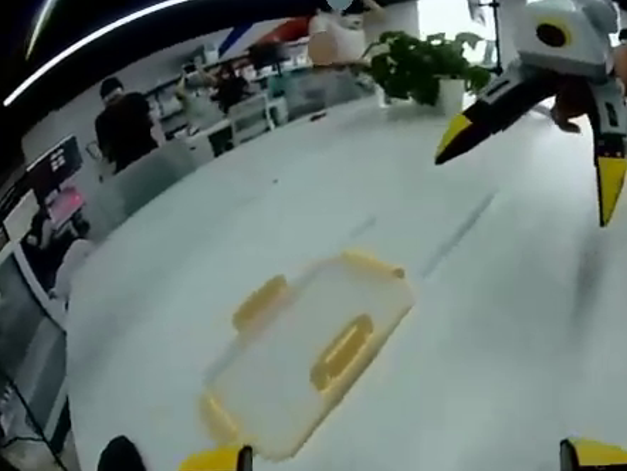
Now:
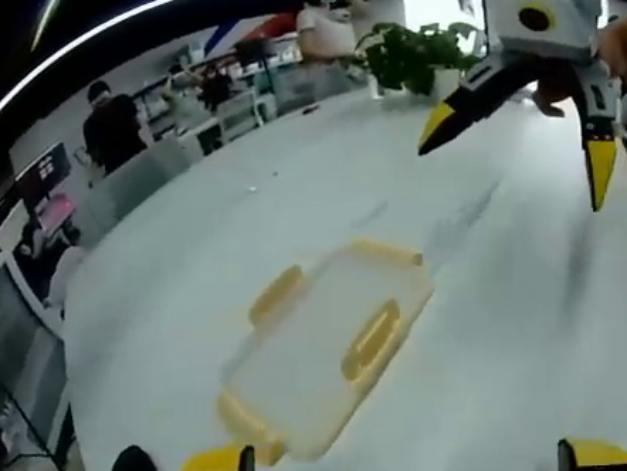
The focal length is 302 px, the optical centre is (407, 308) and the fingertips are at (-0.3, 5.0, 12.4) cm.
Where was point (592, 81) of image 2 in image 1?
[606, 98]
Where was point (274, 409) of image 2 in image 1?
[250, 412]
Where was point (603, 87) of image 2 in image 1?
[617, 104]
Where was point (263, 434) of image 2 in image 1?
[235, 435]
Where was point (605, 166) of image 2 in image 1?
[615, 183]
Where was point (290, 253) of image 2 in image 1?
[282, 261]
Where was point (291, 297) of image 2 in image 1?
[274, 306]
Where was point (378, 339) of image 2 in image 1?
[348, 352]
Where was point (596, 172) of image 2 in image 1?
[605, 188]
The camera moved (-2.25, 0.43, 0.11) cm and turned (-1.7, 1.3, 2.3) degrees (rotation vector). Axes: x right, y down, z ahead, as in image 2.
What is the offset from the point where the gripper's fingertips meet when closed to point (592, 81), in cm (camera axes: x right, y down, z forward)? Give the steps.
Match in image 1: (606, 98)
Lens distortion: too large to triangulate
Estimated depth ≈ 14.6 cm
Right of the camera ≈ 14.0 cm
Down from the camera ≈ -17.2 cm
Offset = (right, down, depth) - fingertips = (14.0, -17.2, 14.6) - (-0.3, 5.0, 12.4) = (14.3, -22.2, 2.2) cm
Between the fingers? no
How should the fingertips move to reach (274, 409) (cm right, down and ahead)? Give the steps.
Match in image 1: (250, 412)
Lens distortion: too large to triangulate
Estimated depth ≈ 18.7 cm
Right of the camera ≈ -9.3 cm
Down from the camera ≈ 7.0 cm
Offset = (right, down, depth) - fingertips = (-9.3, 7.0, 18.7) - (-0.3, 5.0, 12.4) = (-9.0, 2.0, 6.3) cm
Between the fingers? no
